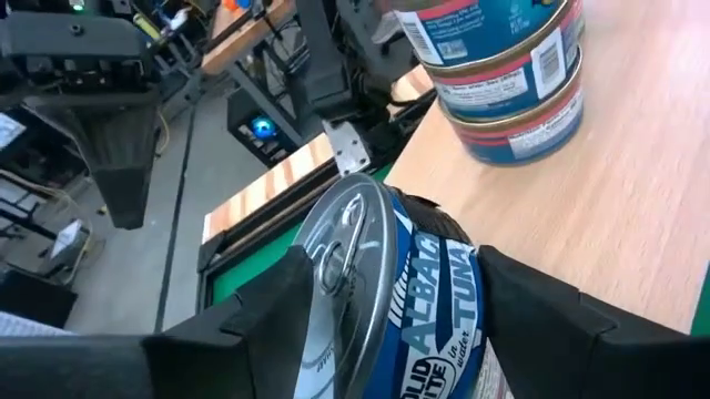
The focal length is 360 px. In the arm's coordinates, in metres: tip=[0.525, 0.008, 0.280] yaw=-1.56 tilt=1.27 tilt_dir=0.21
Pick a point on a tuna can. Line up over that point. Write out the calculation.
Tuna can: pixel (435, 302)
Going straight down, the gripper lands at: (391, 265)
Error right in the image ≈ 0.013 m
Error up in the image ≈ -0.020 m
Image right, in the arm's axes = (cos(yaw), sin(yaw)) = (cos(-1.56), sin(-1.56)) = (0.011, -1.000)
Image up, in the arm's axes = (-sin(yaw), cos(yaw)) = (1.000, 0.011)
Move = error right × image right + error up × image up = 0.013 × (0.011, -1.000) + (-0.020) × (1.000, 0.011) = (-0.020, -0.013) m
Target = tip + move = (0.525, 0.008) + (-0.020, -0.013) = (0.505, -0.005) m
Distance to move = √((-0.020)² + (-0.013)²) = 0.024 m
Already lined up (within 0.02 m)? 0.024 ≥ 0.02, so no
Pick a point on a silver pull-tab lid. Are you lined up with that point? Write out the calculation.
Silver pull-tab lid: pixel (342, 257)
Going straight down, the gripper lands at: (391, 265)
Error right in the image ≈ -0.009 m
Error up in the image ≈ -0.003 m
Image right, in the arm's axes = (cos(yaw), sin(yaw)) = (cos(-1.56), sin(-1.56)) = (0.011, -1.000)
Image up, in the arm's axes = (-sin(yaw), cos(yaw)) = (1.000, 0.011)
Move = error right × image right + error up × image up = -0.009 × (0.011, -1.000) + (-0.003) × (1.000, 0.011) = (-0.003, 0.009) m
Target = tip + move = (0.525, 0.008) + (-0.003, 0.009) = (0.522, 0.017) m
Distance to move = √((-0.003)² + 0.009²) = 0.009 m
Lined up (within 0.02 m)? 0.009 < 0.02, so yes
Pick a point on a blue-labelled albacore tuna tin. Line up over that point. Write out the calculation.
Blue-labelled albacore tuna tin: pixel (394, 294)
Going straight down, the gripper lands at: (391, 265)
Error right in the image ≈ 0.007 m
Error up in the image ≈ -0.021 m
Image right, in the arm's axes = (cos(yaw), sin(yaw)) = (cos(-1.56), sin(-1.56)) = (0.011, -1.000)
Image up, in the arm's axes = (-sin(yaw), cos(yaw)) = (1.000, 0.011)
Move = error right × image right + error up × image up = 0.007 × (0.011, -1.000) + (-0.021) × (1.000, 0.011) = (-0.021, -0.007) m
Target = tip + move = (0.525, 0.008) + (-0.021, -0.007) = (0.504, 0.001) m
Distance to move = √((-0.021)² + (-0.007)²) = 0.022 m
Already lined up (within 0.02 m)? 0.022 ≥ 0.02, so no
